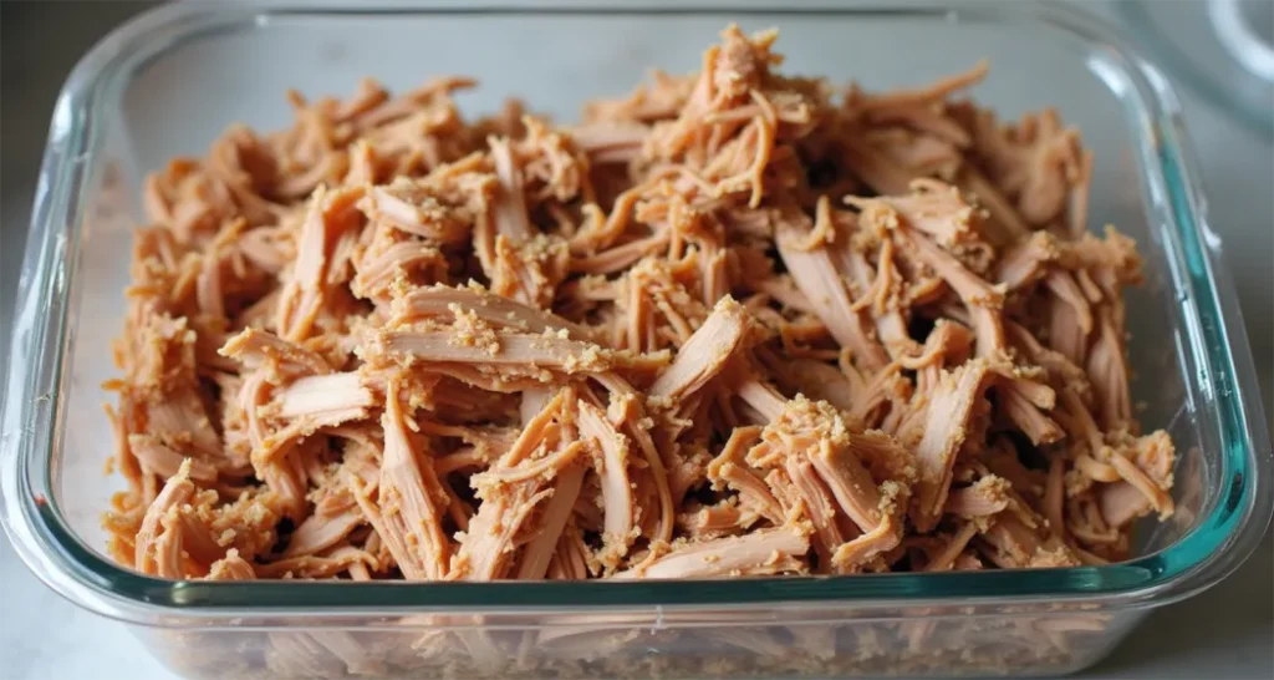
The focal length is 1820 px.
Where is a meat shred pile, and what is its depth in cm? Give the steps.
Location: (632, 341)
Endpoints: (120, 356), (1121, 325)
Span in pixels = √((1121 - 120)² + (356 - 325)²) = 1001 px
True span ≈ 17.0 cm
Distance from the camera = focal length × true span / span in pixels = 1820 × 17.0 / 1001 = 30.9 cm
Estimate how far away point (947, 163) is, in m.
0.341
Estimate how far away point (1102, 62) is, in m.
0.366
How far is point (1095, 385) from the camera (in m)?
0.320
